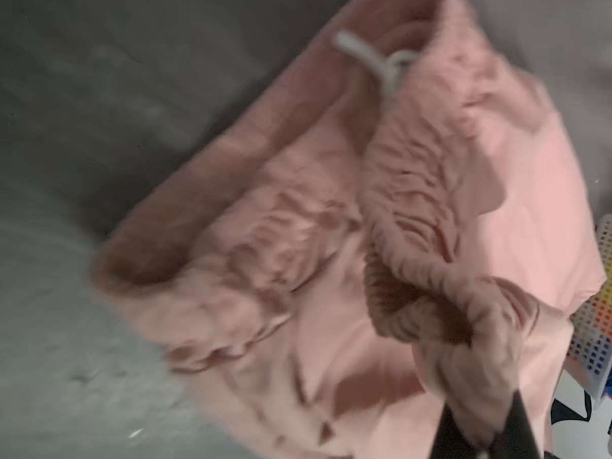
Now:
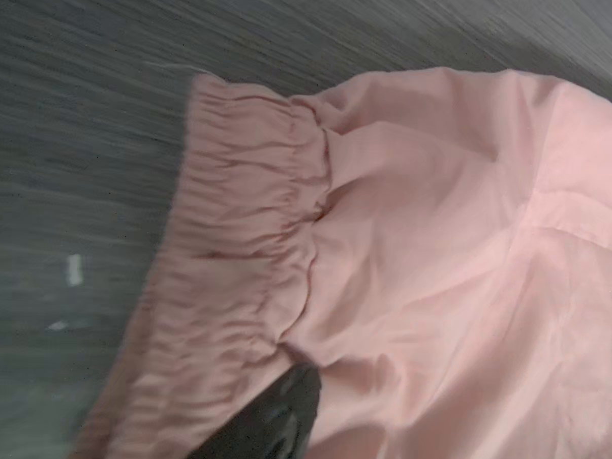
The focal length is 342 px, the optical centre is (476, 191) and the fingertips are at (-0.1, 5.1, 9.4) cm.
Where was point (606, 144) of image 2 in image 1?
[558, 179]
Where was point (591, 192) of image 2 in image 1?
[534, 212]
